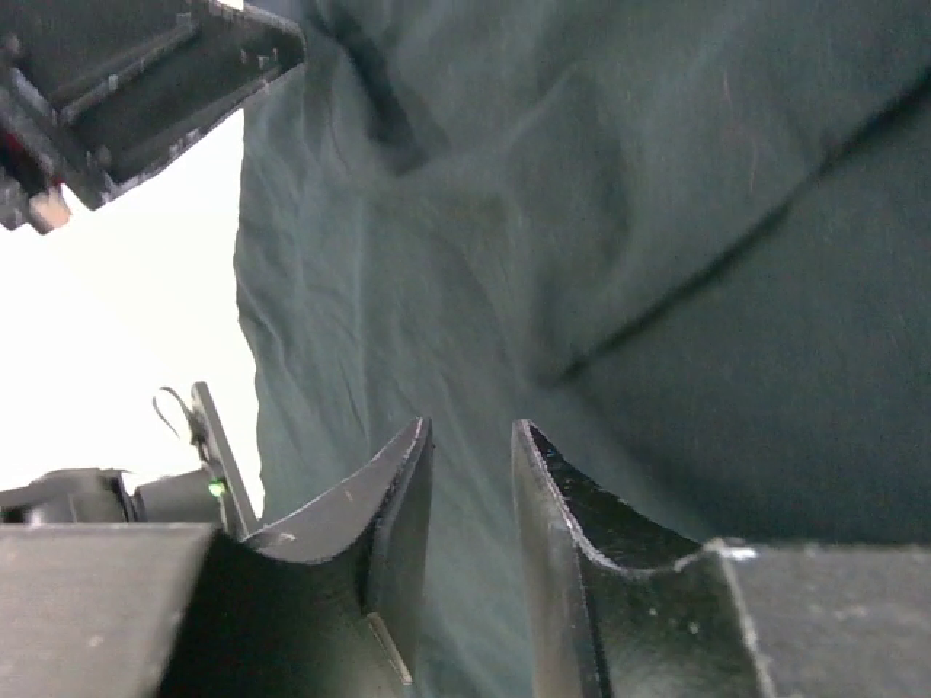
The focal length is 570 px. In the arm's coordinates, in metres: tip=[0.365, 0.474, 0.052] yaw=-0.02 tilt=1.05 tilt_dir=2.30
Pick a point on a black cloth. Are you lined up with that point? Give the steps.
Black cloth: at (626, 224)
Spot straight below the gripper: (557, 404)
Gap right in the picture ~ 0.028 m
Gap up in the picture ~ 0.052 m
Picture right, in the arm's axes = (cos(yaw), sin(yaw)) = (cos(-0.02), sin(-0.02)) = (1.000, -0.020)
Picture up, in the arm's axes = (-sin(yaw), cos(yaw)) = (0.020, 1.000)
Move = gap right * picture right + gap up * picture up = 0.028 * (1.000, -0.020) + 0.052 * (0.020, 1.000) = (0.029, 0.051) m
Goal = tip + move = (0.365, 0.474) + (0.029, 0.051) = (0.394, 0.525) m
Distance to move = sqrt(0.029**2 + 0.051**2) = 0.059 m
Lined up (within 0.02 m)? 0.059 >= 0.02, so no
